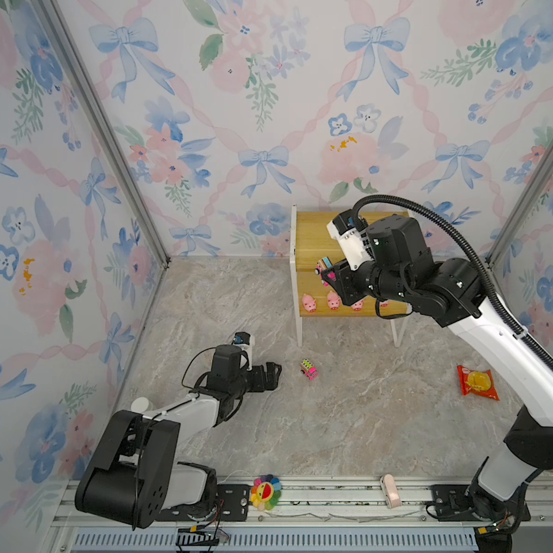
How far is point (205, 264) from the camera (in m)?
1.22
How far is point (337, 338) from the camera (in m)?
1.03
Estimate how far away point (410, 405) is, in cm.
89.8
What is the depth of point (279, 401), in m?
0.91
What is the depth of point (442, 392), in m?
0.92
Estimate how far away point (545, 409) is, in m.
0.43
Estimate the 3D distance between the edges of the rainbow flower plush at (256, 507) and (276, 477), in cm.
7.1
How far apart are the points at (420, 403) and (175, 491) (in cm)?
61.2
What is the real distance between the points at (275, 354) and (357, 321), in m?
0.27
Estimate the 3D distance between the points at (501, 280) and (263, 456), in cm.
98.8
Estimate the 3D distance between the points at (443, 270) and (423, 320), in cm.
64.8
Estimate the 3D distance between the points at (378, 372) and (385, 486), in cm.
28.8
